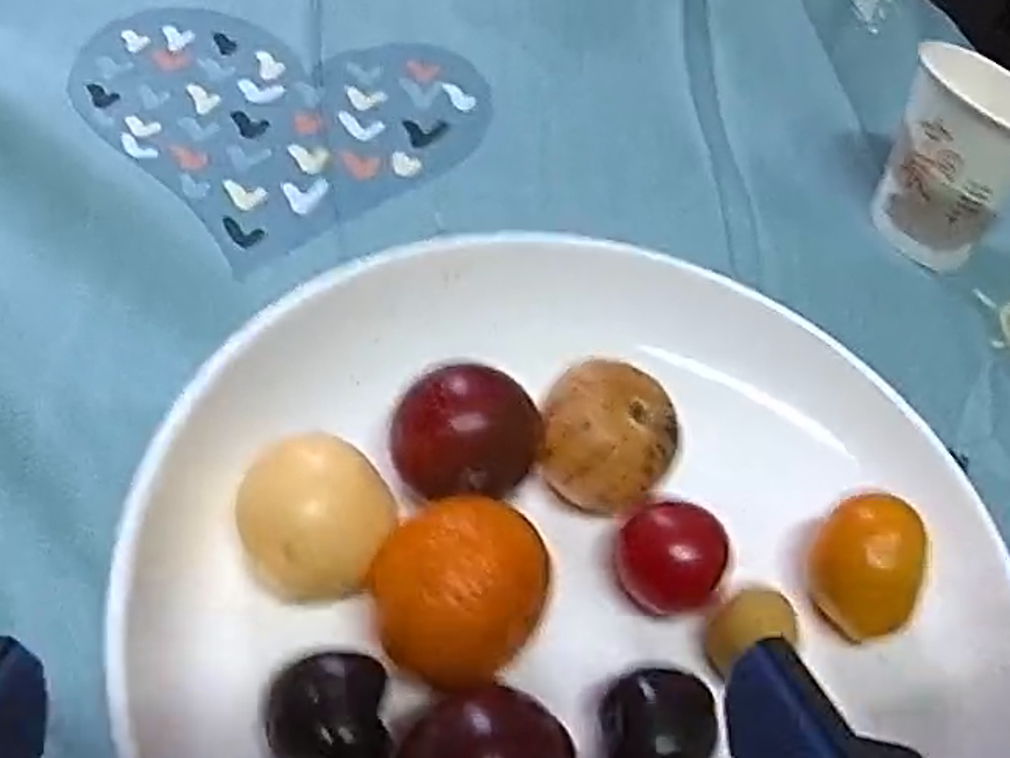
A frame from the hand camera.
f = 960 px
**Question:** After a quarter turn counterclockwise, is the orange tomato located at (463, 573) below or above the paper cup?
**Answer:** Below

**Question:** In the image, which direction should the paper cup be nudged to increase its distance from the orange tomato located at (463, 573), right or left?
**Answer:** Right

**Question:** If a point cloud filter discards everything beyond a cutoff distance, which of the paper cup or the orange tomato located at (463, 573) could survive while the other is cut?
**Answer:** The orange tomato

**Question:** Under the rule 'ignore the orange tomato located at (463, 573) unless it is the nearer of it and the paper cup to the lens', is the orange tomato located at (463, 573) ignored?
**Answer:** No

